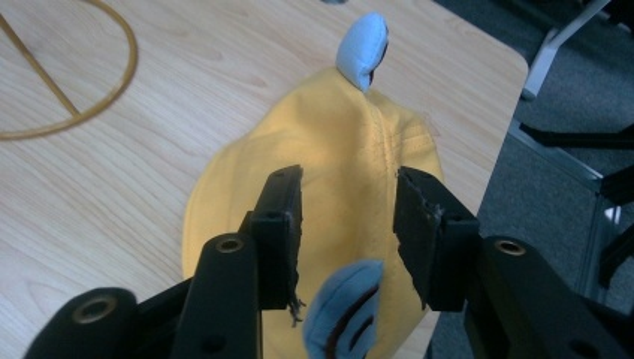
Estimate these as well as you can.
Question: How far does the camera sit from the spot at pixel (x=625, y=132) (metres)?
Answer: 1.032 metres

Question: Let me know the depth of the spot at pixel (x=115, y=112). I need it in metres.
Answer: 0.259 metres

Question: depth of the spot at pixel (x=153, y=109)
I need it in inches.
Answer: 10.5 inches

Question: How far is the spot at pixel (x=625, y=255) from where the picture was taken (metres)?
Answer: 0.984 metres

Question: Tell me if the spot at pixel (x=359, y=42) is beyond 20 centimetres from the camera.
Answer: No

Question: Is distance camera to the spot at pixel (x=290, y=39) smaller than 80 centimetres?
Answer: Yes

